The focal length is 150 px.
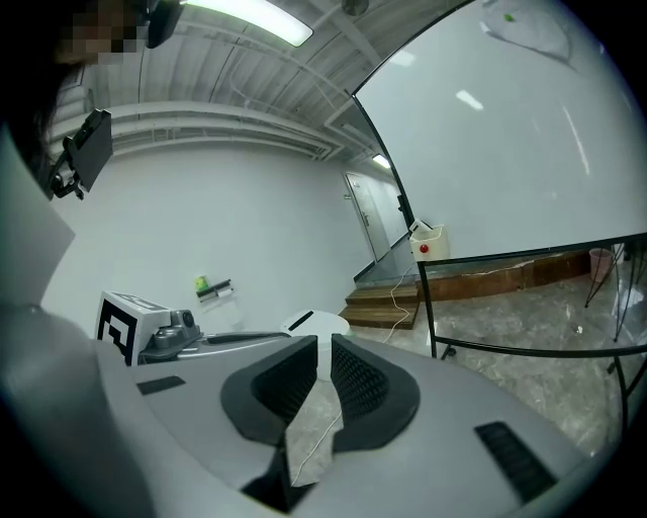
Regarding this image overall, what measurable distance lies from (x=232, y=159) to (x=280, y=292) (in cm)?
156.6

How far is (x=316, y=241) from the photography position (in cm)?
202.9

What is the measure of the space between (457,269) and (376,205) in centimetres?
267.7

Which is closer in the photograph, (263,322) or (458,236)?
(458,236)

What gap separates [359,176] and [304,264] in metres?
2.792

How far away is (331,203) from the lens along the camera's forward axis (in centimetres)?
240.8

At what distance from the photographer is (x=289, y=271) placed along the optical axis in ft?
5.397

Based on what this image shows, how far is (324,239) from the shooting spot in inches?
83.92

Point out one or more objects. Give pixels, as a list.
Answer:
- whiteboard (505, 152)

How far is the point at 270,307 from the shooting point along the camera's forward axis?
55.49 inches

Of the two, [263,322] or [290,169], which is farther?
[290,169]

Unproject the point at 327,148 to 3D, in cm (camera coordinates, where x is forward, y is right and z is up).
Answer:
(219.7, 5.2, 183.2)

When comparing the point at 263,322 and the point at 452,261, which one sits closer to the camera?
the point at 452,261

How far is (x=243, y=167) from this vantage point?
4.760 feet

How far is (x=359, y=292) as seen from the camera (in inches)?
85.22

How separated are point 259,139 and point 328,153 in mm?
1260

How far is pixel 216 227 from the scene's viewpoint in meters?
1.190

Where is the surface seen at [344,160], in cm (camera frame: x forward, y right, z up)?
(306.7, 45.5, 222.1)
